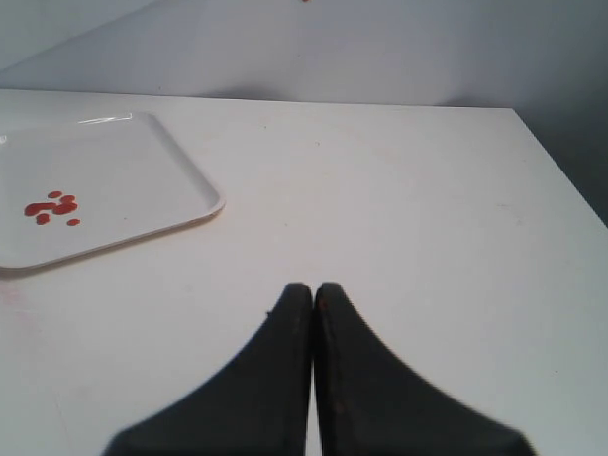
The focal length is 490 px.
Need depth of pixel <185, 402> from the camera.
Around 7 cm.
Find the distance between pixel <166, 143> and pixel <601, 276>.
~45 cm
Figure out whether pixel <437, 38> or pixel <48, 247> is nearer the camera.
Pixel <48, 247>.
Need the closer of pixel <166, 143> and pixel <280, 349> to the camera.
That would be pixel <280, 349>.
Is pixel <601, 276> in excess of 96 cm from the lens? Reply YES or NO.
NO
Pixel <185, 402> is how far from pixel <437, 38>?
I'd say 66 cm.
